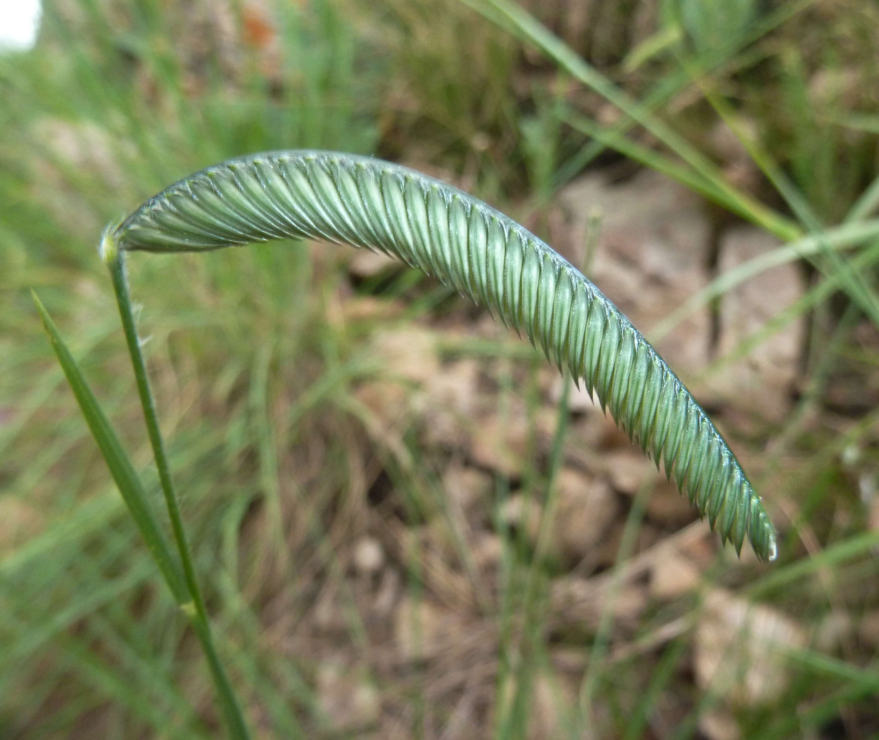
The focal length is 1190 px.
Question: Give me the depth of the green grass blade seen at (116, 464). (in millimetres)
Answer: 123

